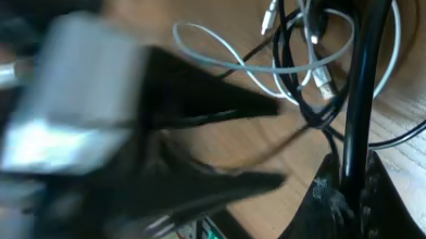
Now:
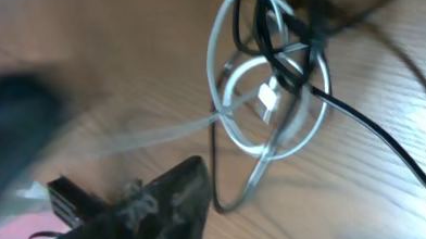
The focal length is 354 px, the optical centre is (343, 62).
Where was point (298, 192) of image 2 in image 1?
hidden
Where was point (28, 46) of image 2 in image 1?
out of view
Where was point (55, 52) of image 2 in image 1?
out of view
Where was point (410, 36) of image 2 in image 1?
out of view
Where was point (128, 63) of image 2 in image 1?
[214, 6]
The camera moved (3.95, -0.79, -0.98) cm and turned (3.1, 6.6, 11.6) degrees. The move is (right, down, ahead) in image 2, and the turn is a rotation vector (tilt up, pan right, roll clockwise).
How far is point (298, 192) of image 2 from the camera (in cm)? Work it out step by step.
Match in image 1: hidden, so can't triangulate
Estimated depth ≈ 27.9 cm
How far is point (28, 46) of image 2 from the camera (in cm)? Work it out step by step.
Match in image 1: out of view, so can't triangulate
Estimated depth ≈ 51.2 cm
